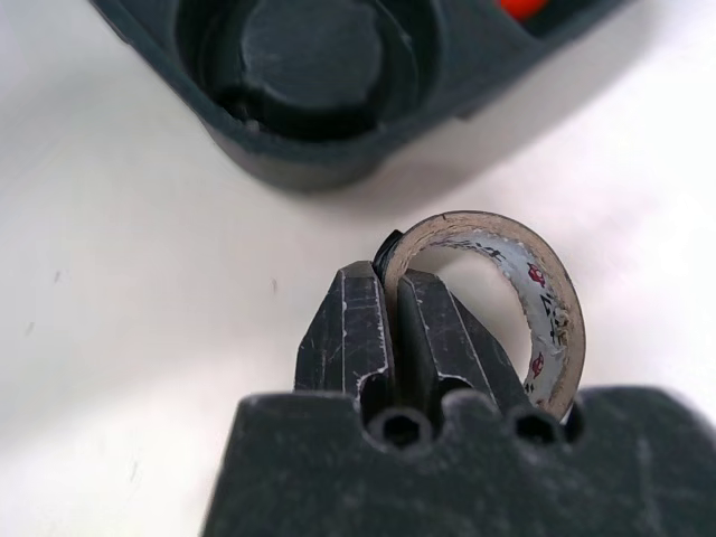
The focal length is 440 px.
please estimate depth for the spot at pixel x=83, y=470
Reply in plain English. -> The spot at pixel x=83, y=470 sits 10.8 cm from the camera.
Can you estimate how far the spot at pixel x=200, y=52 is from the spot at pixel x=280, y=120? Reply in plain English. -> The distance separating the spot at pixel x=280, y=120 and the spot at pixel x=200, y=52 is roughly 2.5 cm.
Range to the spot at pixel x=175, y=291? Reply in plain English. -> The estimated depth of the spot at pixel x=175, y=291 from the camera is 11.7 cm.
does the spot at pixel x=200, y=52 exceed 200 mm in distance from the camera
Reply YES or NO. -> NO
